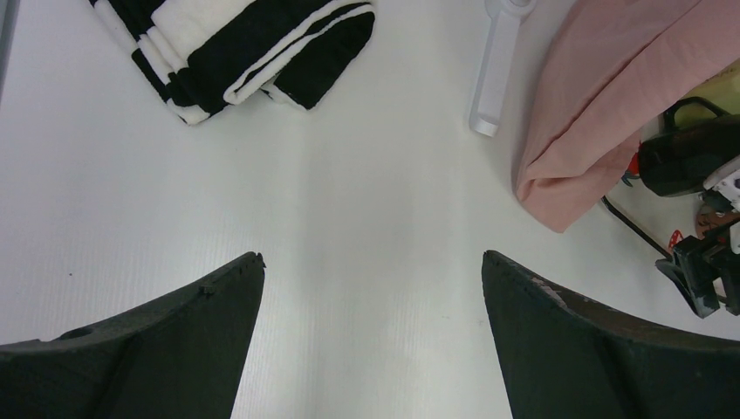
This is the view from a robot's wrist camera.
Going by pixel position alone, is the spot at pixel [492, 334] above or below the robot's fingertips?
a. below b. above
a

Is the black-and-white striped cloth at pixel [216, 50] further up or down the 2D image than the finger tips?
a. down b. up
b

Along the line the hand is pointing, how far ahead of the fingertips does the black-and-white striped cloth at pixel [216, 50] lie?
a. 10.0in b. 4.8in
a

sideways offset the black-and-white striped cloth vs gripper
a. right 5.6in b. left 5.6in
b

